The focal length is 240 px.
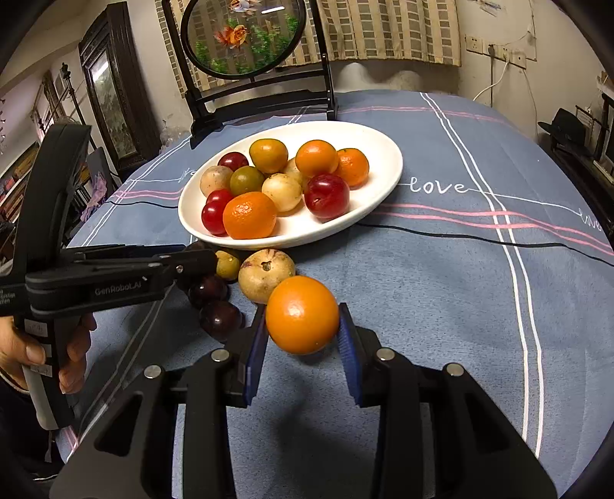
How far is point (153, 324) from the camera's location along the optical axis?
172 mm

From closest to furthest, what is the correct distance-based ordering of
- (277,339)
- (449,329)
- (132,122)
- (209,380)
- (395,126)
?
(209,380) < (277,339) < (449,329) < (395,126) < (132,122)

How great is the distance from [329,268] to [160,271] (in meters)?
0.118

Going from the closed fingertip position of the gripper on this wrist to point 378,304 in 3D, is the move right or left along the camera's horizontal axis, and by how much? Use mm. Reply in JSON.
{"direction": "right", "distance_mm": 49}

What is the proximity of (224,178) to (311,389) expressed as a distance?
8.77 inches

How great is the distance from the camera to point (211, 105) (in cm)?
114.2

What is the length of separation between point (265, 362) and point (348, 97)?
2.018 feet

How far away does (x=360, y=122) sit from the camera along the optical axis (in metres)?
0.375

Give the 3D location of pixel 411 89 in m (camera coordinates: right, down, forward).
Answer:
(0.491, -0.740, 0.814)

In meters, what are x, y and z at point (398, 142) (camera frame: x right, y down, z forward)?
(0.135, -0.155, 0.294)

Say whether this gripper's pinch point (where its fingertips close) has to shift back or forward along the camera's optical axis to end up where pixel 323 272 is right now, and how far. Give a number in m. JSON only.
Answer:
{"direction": "forward", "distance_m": 0.048}

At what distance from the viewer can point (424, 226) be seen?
18.5 cm

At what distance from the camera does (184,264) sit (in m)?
0.147

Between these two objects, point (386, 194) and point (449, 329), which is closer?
point (449, 329)

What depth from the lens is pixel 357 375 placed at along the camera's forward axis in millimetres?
67

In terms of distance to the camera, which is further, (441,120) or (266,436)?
(441,120)

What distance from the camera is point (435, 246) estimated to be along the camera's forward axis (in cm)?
16.9

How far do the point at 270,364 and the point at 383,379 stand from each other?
0.090 m

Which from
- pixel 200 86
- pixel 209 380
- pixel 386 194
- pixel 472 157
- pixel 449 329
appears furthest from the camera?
pixel 200 86

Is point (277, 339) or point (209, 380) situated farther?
point (277, 339)

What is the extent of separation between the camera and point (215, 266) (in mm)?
177

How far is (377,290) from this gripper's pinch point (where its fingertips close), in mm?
58

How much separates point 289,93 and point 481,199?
451 mm

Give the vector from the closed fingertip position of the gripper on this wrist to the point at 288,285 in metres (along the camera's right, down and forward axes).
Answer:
(-0.009, -0.020, -0.019)

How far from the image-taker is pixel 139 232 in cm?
27.7

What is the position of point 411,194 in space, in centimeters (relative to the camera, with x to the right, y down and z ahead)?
(10.8, -5.7, 21.6)

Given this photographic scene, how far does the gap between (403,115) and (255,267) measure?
398mm
